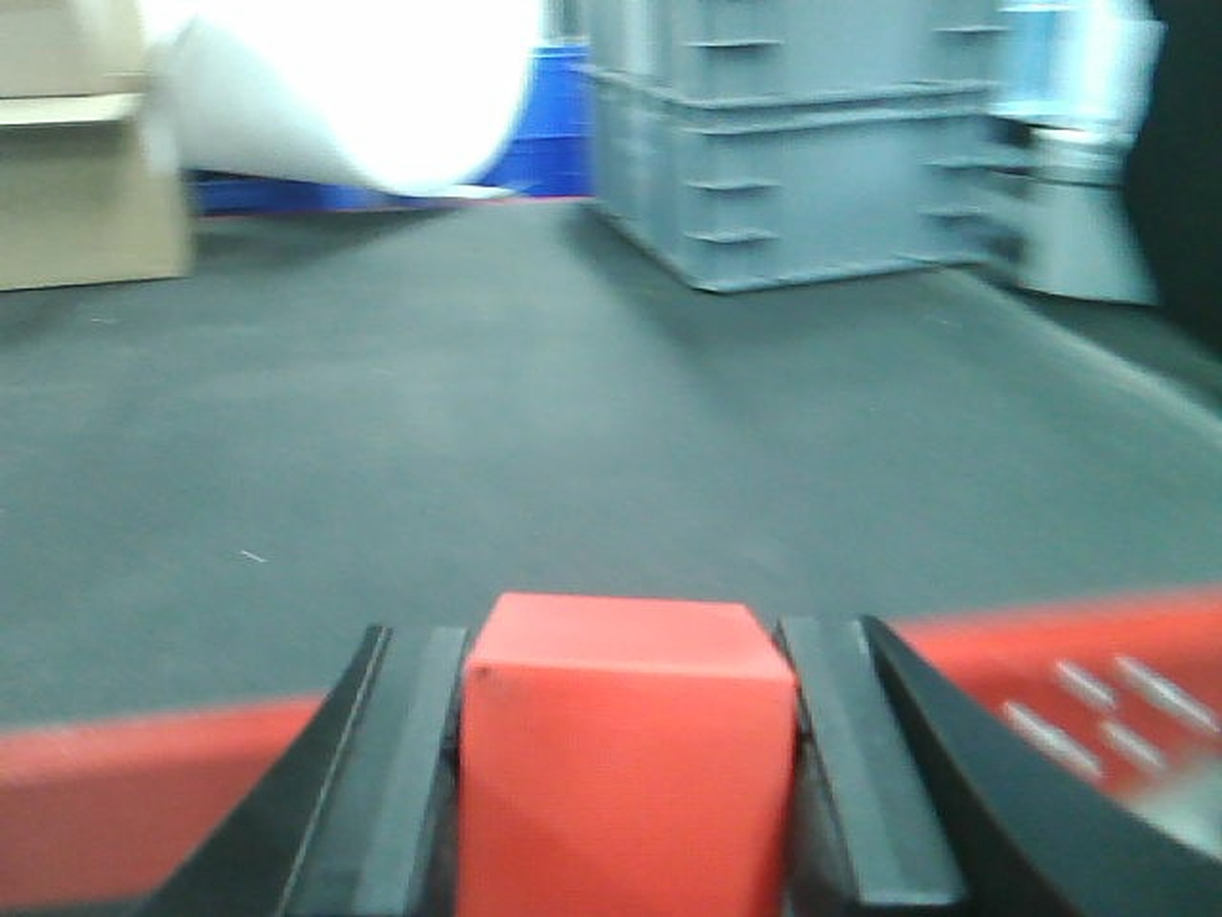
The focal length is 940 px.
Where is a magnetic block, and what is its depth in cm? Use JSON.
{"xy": [627, 736], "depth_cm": 9.2}
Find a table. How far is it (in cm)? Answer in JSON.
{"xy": [573, 442], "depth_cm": 84.8}
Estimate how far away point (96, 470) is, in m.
0.818
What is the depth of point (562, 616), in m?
0.107
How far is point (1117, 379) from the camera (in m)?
0.932
